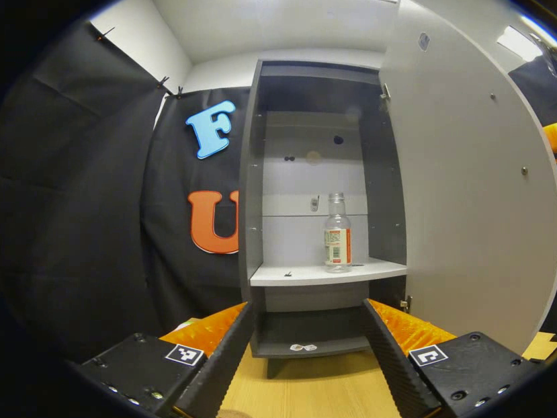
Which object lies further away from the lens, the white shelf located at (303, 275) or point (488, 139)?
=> The white shelf located at (303, 275)
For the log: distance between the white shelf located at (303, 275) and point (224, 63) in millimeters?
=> 2044 millimetres
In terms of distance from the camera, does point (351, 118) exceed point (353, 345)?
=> Yes
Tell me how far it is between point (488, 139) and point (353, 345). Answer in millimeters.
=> 476 millimetres
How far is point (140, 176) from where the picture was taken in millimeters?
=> 821 millimetres
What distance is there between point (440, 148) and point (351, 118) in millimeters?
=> 498 millimetres
